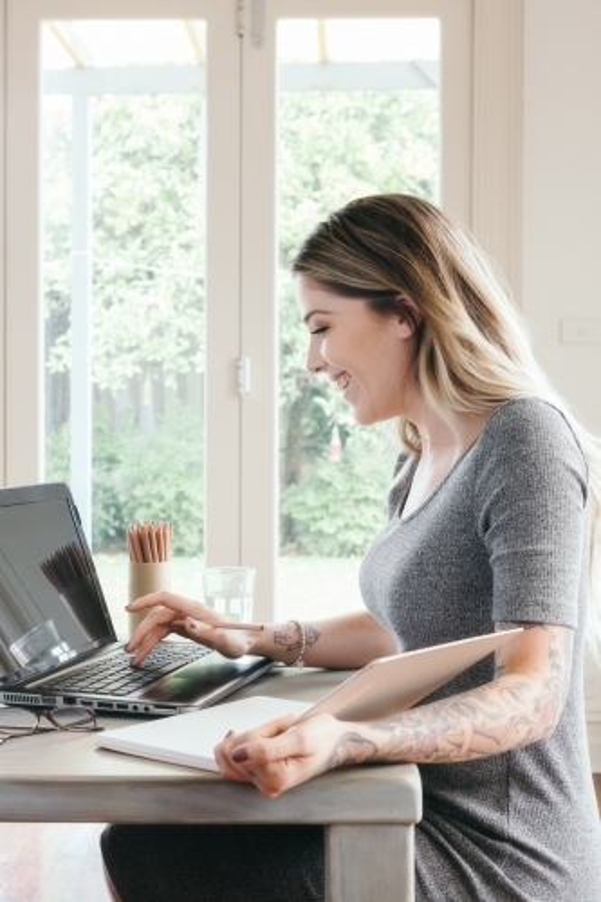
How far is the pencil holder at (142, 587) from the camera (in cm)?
172.0
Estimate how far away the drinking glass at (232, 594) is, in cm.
168.5
